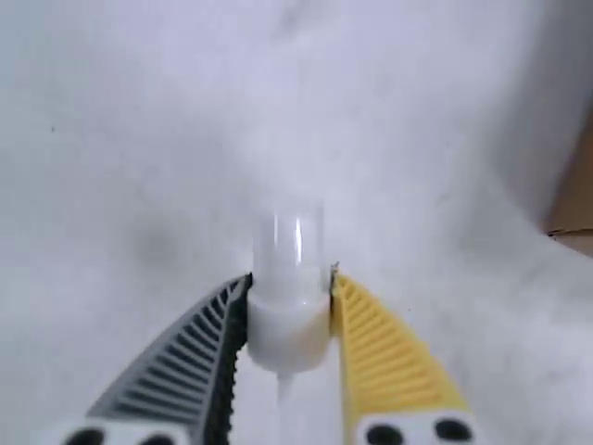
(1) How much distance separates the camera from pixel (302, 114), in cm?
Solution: 15 centimetres
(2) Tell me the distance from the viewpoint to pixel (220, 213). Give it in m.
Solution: 0.15 metres
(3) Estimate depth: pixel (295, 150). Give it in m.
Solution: 0.15 metres
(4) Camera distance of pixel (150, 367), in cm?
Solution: 9 centimetres
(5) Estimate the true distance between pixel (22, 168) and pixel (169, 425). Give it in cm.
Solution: 11 centimetres
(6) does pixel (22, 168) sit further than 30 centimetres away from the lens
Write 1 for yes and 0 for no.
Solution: 0
